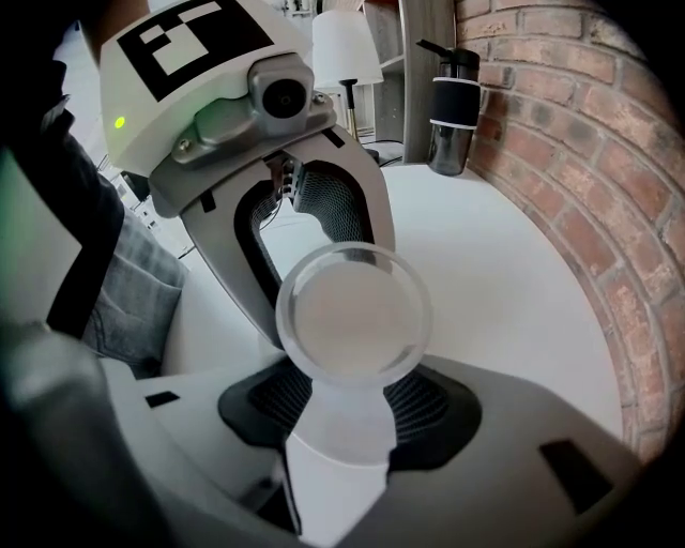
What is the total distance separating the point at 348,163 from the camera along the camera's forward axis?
0.322 feet

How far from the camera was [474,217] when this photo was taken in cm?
20.6

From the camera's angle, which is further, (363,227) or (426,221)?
(426,221)

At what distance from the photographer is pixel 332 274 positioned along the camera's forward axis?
0.061m

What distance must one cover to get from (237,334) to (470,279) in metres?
0.255

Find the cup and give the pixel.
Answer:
(353, 317)

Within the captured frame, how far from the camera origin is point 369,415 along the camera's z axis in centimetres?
9.7

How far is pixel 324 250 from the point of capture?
6.1 cm

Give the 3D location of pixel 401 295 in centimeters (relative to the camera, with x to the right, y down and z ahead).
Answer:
(2.1, 0.9, 5.8)

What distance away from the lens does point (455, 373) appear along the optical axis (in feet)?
0.320

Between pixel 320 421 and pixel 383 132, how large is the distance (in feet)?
2.528

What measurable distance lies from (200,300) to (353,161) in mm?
247

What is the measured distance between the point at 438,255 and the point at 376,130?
596 mm

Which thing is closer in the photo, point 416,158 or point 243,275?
point 243,275

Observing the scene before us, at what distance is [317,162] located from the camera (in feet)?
0.306

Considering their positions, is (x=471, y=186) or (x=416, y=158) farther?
(x=416, y=158)

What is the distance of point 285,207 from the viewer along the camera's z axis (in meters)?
0.278

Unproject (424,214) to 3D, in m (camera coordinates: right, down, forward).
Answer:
(0.117, -0.085, 0.220)
